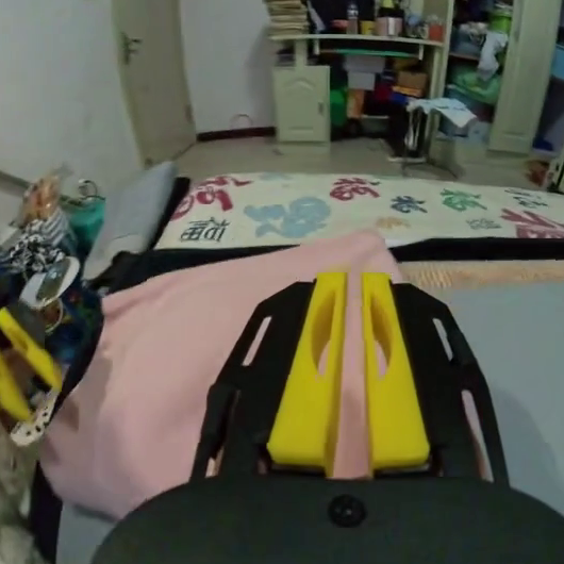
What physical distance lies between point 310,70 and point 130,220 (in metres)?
2.124

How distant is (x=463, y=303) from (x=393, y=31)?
263.2 cm

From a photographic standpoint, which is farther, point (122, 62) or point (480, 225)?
point (122, 62)

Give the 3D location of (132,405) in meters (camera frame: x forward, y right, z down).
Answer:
(0.361, -0.204, 0.160)

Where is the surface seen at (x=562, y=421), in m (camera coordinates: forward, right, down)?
(0.246, 0.351, 0.191)

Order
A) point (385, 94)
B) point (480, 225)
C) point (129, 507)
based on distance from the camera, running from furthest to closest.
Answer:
point (385, 94)
point (480, 225)
point (129, 507)

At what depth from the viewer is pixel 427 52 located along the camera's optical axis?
1.955 meters

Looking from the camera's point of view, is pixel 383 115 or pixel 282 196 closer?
pixel 282 196

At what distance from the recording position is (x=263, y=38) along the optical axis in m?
2.510

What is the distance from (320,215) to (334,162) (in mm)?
2053

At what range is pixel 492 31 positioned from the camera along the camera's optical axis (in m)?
1.548

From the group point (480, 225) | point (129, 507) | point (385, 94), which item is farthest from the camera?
point (385, 94)

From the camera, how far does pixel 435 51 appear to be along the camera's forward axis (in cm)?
184.7

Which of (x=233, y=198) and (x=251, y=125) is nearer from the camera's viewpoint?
(x=233, y=198)

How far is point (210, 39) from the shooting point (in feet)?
8.449

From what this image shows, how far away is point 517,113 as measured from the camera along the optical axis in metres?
1.895

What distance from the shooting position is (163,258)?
0.630m

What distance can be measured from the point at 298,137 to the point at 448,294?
262.5 centimetres

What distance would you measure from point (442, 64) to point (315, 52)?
1.102m

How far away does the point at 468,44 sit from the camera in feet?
5.582

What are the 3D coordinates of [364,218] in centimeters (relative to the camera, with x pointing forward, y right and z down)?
(69.0, 19.5, -15.4)

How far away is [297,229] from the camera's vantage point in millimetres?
689

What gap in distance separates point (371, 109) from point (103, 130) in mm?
2445
